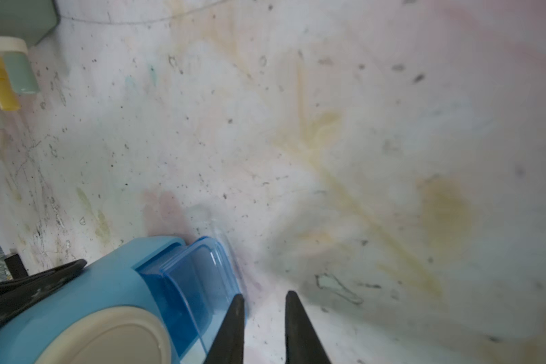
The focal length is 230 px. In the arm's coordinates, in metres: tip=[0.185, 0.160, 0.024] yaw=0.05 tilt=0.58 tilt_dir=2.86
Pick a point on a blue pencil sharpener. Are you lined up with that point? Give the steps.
Blue pencil sharpener: at (130, 323)
Going straight down, the gripper lands at: (279, 283)
Error right in the image ≈ -0.042 m
Error up in the image ≈ -0.004 m
Image right, in the arm's axes = (cos(yaw), sin(yaw)) = (cos(0.05), sin(0.05)) = (0.999, 0.050)
Image up, in the arm's axes = (-sin(yaw), cos(yaw)) = (-0.050, 0.999)
Move = error right × image right + error up × image up = -0.042 × (0.999, 0.050) + (-0.004) × (-0.050, 0.999) = (-0.042, -0.006) m
New position = tip + move = (0.185, 0.160) + (-0.042, -0.006) = (0.143, 0.154) m
Distance to move = √((-0.042)² + (-0.006)²) = 0.042 m
Lined up (within 0.02 m)? 0.042 ≥ 0.02, so no
